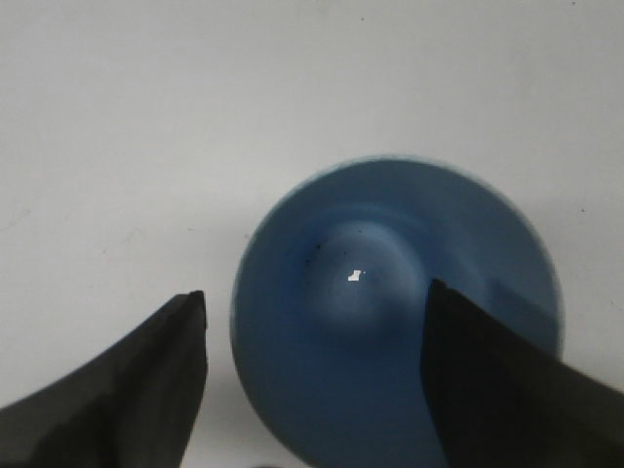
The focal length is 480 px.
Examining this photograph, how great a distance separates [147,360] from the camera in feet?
0.28

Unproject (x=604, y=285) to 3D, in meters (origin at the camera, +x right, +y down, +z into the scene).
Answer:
(0.115, 0.029, 0.191)

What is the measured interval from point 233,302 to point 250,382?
0.02 m

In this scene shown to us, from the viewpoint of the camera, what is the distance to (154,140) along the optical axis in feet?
0.64

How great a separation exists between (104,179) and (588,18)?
0.688ft

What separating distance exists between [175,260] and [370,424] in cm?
10.0

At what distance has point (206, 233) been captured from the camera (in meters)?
0.19

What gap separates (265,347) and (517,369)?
69 mm

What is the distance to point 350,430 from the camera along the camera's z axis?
0.12 meters

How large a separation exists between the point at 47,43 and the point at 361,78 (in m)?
0.13

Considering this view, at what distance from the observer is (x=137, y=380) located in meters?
0.08

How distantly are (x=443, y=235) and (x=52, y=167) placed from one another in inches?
6.03

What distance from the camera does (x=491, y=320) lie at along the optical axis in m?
0.10

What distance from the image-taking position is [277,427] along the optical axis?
0.344ft

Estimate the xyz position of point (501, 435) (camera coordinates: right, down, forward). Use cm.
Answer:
(3.2, 3.8, 8.2)

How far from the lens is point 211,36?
7.82 inches

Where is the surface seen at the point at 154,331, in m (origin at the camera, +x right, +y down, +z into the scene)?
(-0.031, 0.024, 0.095)

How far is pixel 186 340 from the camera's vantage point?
10.5cm
